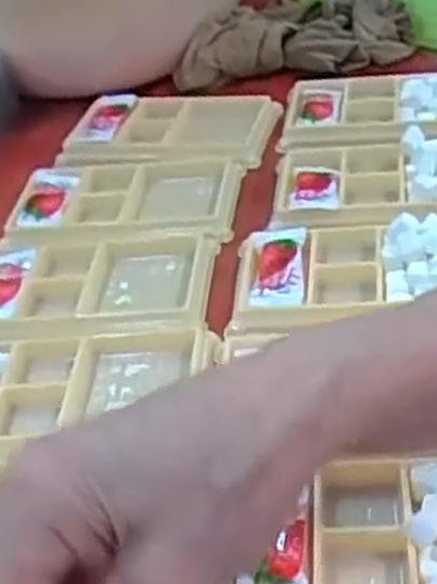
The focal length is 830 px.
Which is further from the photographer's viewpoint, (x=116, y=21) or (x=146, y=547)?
(x=116, y=21)

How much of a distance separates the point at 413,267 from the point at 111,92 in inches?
11.77

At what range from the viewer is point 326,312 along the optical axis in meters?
0.403

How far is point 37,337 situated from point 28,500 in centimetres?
22.3

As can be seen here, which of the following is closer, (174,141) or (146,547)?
(146,547)

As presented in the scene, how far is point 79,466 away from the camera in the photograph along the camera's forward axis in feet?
0.673

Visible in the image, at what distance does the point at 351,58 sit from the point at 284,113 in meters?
0.070

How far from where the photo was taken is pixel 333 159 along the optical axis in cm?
52.0

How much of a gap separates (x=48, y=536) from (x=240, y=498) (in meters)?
0.049

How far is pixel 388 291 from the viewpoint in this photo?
41.9 centimetres

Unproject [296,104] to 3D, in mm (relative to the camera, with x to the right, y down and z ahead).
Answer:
(54, -124, 590)

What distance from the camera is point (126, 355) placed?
1.355 ft

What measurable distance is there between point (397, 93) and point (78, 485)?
43.3 centimetres

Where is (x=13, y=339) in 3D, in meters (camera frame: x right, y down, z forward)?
(-0.101, 0.024, 0.421)

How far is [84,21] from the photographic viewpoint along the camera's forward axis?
0.580m

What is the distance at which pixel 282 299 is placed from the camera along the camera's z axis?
418mm

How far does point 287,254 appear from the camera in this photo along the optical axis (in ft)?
1.447

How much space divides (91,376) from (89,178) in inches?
6.59

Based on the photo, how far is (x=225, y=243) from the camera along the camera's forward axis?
0.481 metres

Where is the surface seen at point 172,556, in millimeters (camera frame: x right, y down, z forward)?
(-12, 66, 203)
